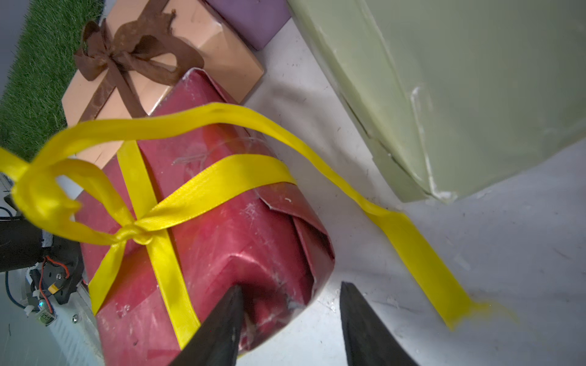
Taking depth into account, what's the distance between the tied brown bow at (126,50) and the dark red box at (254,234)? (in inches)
~6.6 in
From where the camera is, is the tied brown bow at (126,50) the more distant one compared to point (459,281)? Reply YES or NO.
YES
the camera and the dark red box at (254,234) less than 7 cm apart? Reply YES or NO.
NO
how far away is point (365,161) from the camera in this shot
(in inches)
~5.9 in
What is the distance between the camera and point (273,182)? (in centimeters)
~10.6 cm
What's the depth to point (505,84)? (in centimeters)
~7.0 cm
